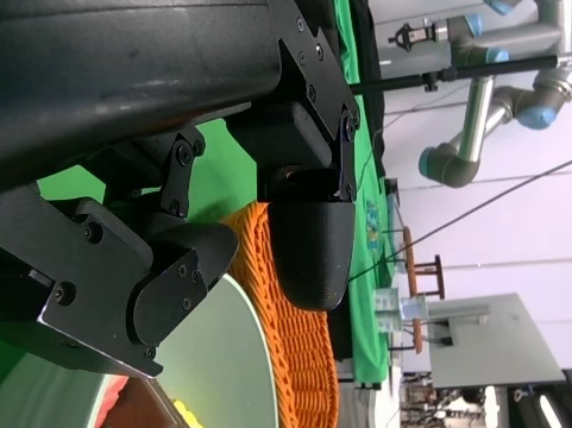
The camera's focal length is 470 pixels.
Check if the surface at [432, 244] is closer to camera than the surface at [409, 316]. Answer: no
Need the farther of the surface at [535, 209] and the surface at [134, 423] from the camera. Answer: the surface at [535, 209]
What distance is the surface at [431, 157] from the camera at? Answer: 1.65m
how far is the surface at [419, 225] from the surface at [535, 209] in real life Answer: 0.50m
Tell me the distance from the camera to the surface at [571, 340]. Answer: 2.21m
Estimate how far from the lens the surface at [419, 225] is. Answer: 2.20m
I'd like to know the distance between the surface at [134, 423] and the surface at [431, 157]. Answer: 1.56m
